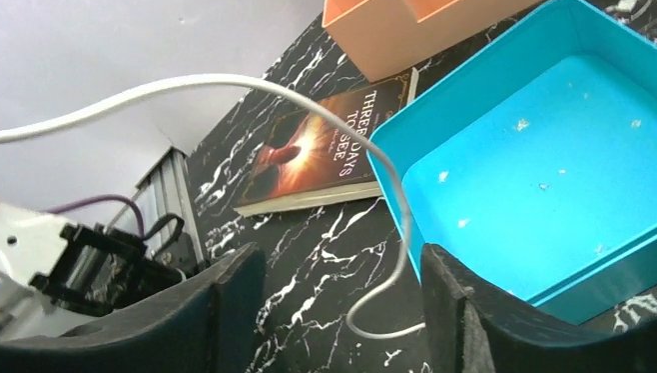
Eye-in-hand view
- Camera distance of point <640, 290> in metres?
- 0.218m
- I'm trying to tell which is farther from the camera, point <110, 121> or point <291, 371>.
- point <110, 121>
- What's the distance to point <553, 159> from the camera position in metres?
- 0.294m
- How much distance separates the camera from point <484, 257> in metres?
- 0.289m
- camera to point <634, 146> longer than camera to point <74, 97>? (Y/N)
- N
